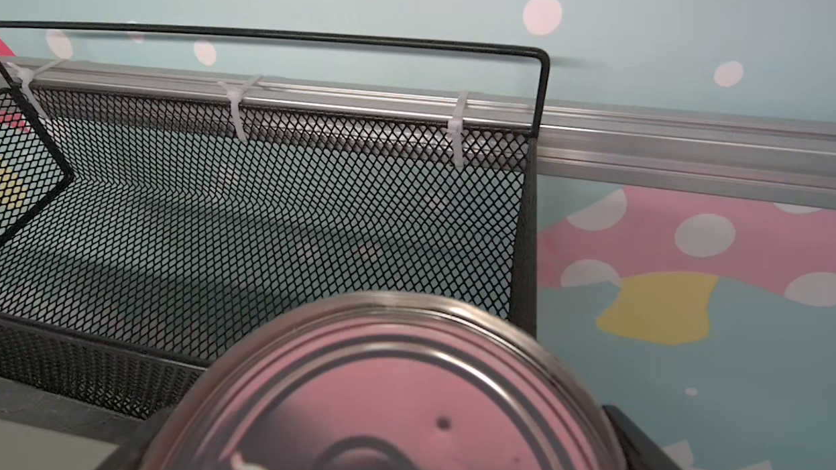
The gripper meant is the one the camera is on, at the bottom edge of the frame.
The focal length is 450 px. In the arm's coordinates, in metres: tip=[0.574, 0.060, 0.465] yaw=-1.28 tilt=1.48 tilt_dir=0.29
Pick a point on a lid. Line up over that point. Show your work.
Lid: pixel (387, 456)
Spot straight below the gripper: (382, 440)
Offset right in the image ≈ 0.001 m
Offset up in the image ≈ -0.010 m
Image right, in the arm's axes = (cos(yaw), sin(yaw)) = (cos(-1.28), sin(-1.28)) = (0.287, -0.958)
Image up, in the arm's axes = (-sin(yaw), cos(yaw)) = (0.958, 0.287)
Move = offset right × image right + offset up × image up = 0.001 × (0.287, -0.958) + (-0.010) × (0.958, 0.287) = (-0.009, -0.004) m
New position = tip + move = (0.574, 0.060) + (-0.009, -0.004) = (0.565, 0.056) m
Distance to move = √((-0.009)² + (-0.004)²) = 0.010 m
Lined up before moving (within 0.02 m)? 0.010 < 0.02, so yes
